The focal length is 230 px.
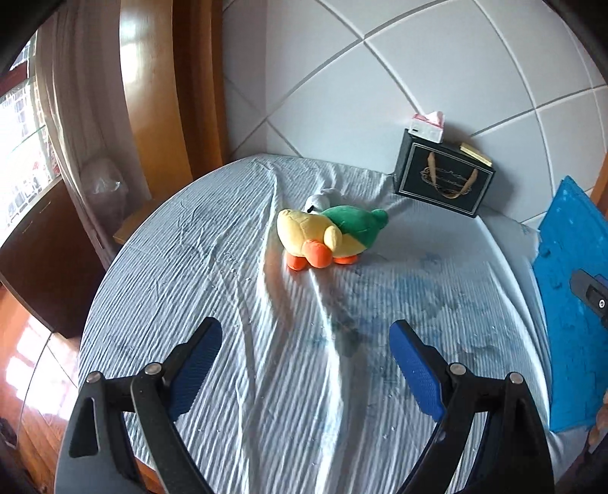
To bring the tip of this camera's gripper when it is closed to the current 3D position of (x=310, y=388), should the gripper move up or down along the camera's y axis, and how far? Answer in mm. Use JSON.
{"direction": "down", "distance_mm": 144}

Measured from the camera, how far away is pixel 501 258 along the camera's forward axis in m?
0.460

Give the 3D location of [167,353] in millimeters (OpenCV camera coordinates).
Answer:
(-210, 149, 295)

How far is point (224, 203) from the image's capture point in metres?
0.552

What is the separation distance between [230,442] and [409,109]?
0.856m

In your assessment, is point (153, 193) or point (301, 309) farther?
point (153, 193)

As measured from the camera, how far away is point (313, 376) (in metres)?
0.294

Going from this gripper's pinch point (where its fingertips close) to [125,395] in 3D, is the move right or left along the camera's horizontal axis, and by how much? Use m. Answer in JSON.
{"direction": "left", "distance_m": 0.064}

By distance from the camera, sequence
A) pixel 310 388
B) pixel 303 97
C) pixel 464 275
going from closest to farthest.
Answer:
pixel 310 388
pixel 464 275
pixel 303 97

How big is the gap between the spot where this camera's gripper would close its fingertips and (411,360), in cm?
6.6

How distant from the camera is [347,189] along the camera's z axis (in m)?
0.622

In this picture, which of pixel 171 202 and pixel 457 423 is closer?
pixel 457 423

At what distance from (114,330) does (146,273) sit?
13.7 cm

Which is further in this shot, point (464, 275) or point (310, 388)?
point (464, 275)

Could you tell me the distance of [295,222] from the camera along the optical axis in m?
0.343

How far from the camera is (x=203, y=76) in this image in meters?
0.512

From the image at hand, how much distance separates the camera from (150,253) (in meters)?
0.430

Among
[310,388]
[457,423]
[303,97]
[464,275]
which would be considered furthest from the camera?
[303,97]

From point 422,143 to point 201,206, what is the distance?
590 mm

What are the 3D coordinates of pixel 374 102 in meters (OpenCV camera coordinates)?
(0.212, -0.463, 0.562)

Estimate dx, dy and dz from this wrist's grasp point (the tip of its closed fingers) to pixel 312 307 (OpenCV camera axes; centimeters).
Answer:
(1.5, 4.7, 23.9)

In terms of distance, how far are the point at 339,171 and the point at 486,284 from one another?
53.0cm

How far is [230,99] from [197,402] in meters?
0.863

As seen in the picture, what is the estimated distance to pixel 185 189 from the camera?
0.602m

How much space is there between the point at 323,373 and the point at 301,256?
0.179 metres

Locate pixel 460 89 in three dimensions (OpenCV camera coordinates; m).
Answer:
(0.461, -0.492, 0.430)

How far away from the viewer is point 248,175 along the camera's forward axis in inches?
25.76
